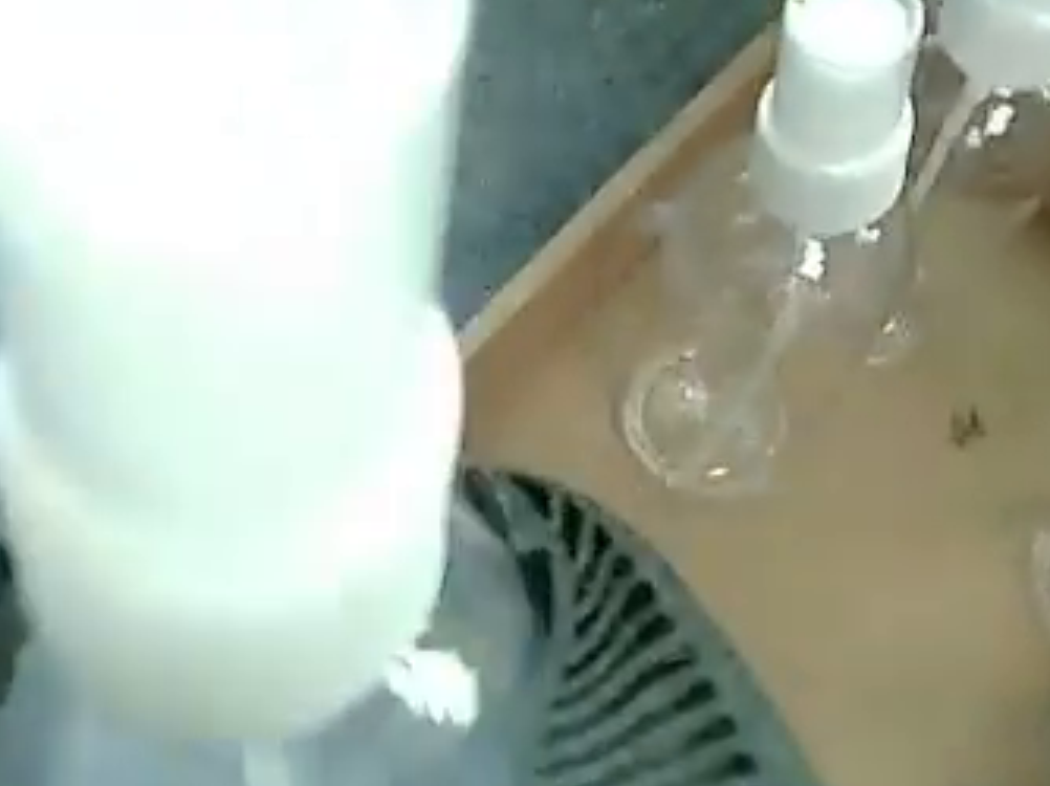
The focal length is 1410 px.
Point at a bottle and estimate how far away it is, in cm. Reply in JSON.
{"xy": [787, 259], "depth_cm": 22.4}
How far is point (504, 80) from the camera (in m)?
0.362
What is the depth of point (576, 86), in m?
0.359
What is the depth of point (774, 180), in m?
0.211
